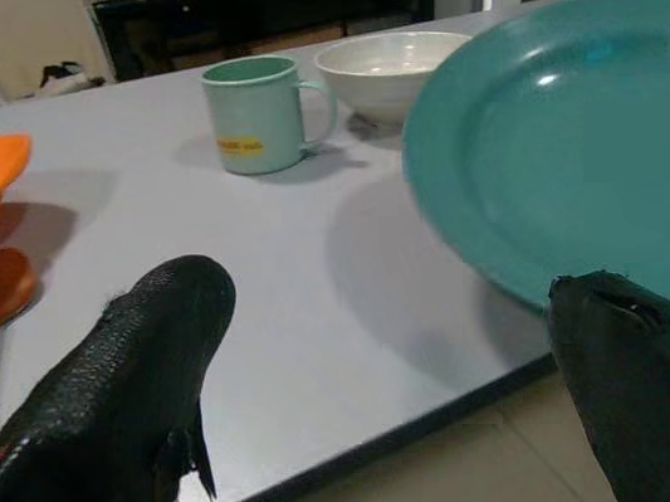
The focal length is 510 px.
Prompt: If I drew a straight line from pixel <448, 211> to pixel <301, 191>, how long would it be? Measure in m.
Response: Approximately 0.190 metres.

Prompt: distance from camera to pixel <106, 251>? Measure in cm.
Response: Approximately 34.5 centimetres.

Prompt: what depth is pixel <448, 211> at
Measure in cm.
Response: Approximately 21.1 centimetres.

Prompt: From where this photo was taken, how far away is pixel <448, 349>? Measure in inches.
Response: Approximately 9.4 inches.

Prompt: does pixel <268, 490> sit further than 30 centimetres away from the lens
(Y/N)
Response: N.

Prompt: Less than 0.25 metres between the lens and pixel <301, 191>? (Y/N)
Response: N.

